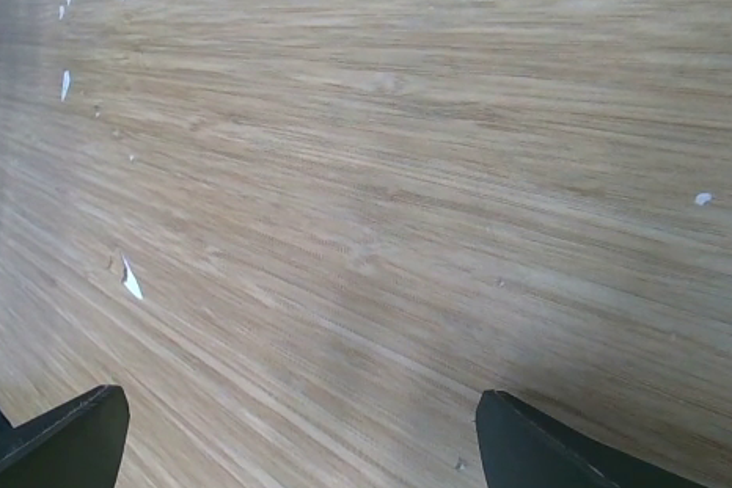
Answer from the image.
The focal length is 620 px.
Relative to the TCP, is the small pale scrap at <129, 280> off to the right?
no
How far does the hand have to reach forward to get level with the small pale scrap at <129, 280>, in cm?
12.1 cm
